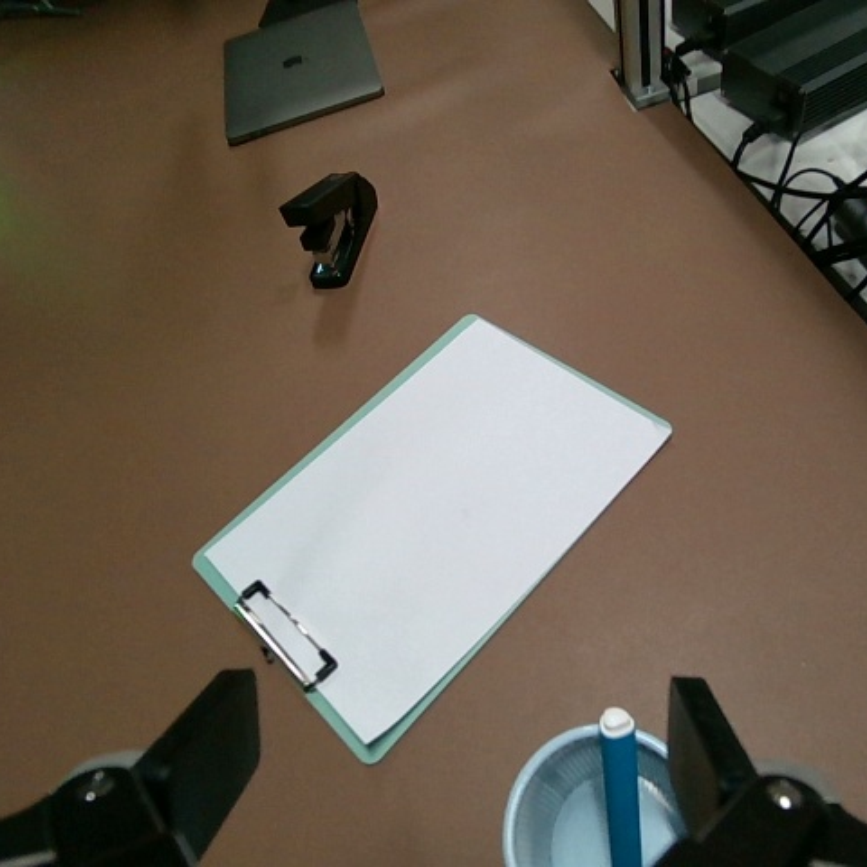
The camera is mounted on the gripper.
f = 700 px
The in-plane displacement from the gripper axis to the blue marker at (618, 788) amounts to 2 inches to the right and 4 inches down.
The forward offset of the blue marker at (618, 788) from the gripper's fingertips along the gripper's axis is 5 inches.
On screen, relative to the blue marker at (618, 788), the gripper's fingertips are higher.
